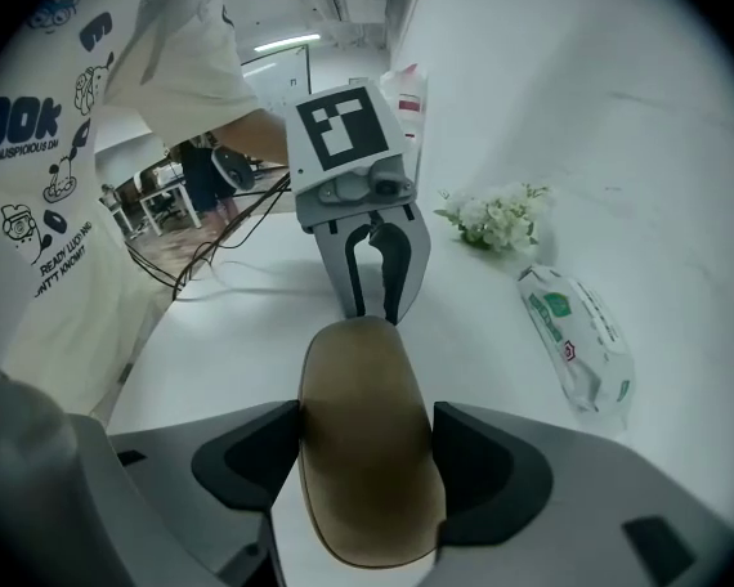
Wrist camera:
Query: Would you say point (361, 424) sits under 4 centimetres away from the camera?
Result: no
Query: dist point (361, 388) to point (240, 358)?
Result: roughly 14.0 centimetres
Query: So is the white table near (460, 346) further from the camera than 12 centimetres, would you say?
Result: yes
